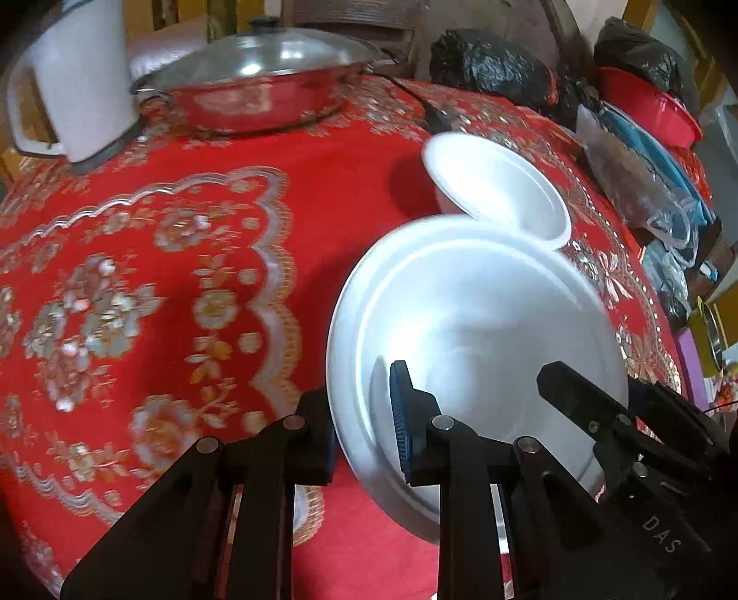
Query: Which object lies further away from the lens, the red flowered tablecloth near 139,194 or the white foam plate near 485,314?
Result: the red flowered tablecloth
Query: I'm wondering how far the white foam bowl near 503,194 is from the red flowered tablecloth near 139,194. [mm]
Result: 344 millimeters
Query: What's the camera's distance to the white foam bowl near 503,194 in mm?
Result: 231 millimeters
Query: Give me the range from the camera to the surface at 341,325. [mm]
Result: 106 millimeters
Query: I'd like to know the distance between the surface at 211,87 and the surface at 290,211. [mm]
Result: 135 millimeters
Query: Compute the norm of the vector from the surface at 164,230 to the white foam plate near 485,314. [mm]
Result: 234 millimeters
